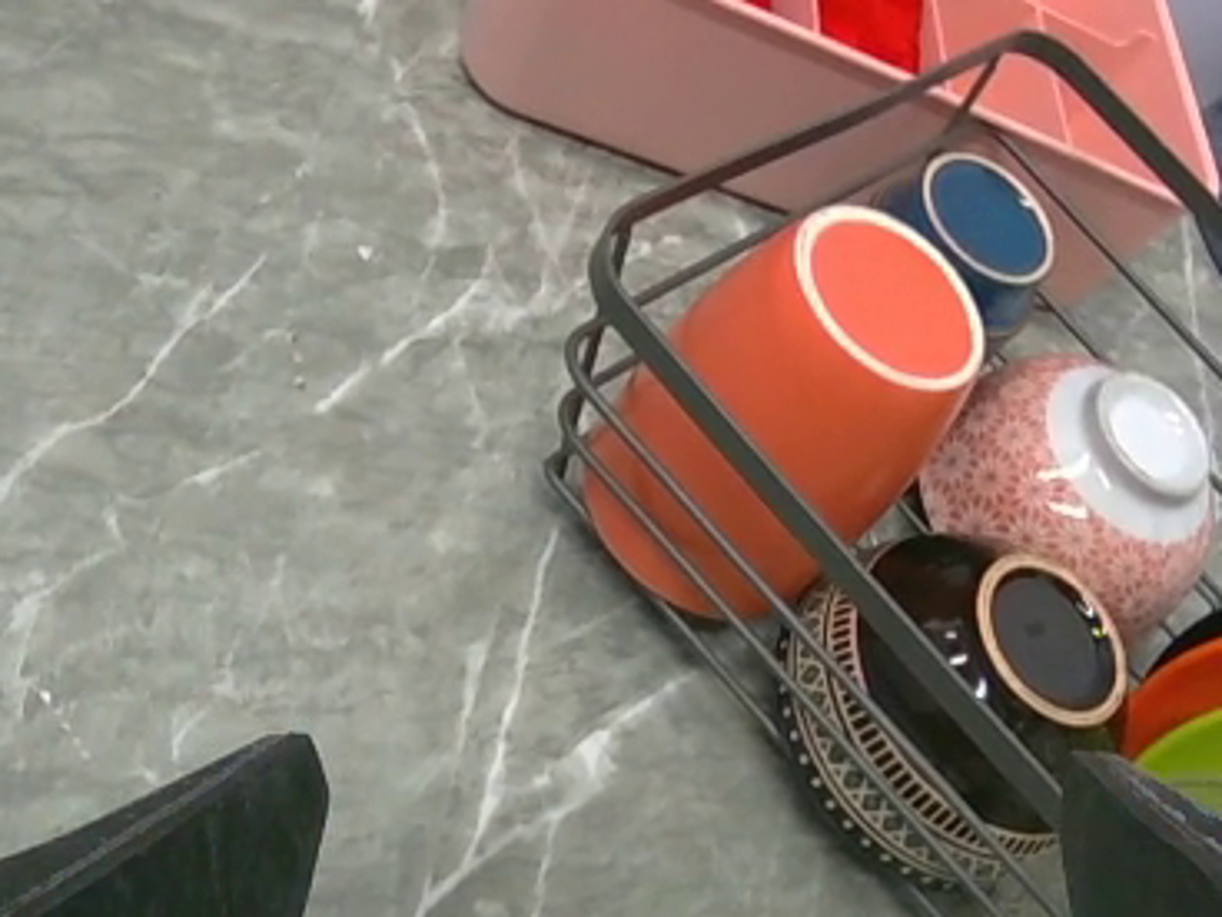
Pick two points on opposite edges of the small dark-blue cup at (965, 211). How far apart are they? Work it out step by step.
Real size ≈ 5.3 cm
Opposite edges: (926, 164), (1034, 295)
Size in pixels = √((1034 - 926)² + (295 - 164)²) = 170 px
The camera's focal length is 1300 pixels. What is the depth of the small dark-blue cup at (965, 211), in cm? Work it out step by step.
Distance = focal length × real size / size in pixels = 1300 × 5.3 / 170 = 40.5 cm
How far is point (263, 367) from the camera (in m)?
0.38
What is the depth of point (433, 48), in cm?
47.7
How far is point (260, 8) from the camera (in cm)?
44.6
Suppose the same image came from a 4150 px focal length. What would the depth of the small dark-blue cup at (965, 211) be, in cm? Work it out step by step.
Distance = focal length × real size / size in pixels = 4150 × 5.3 / 170 = 129.4 cm
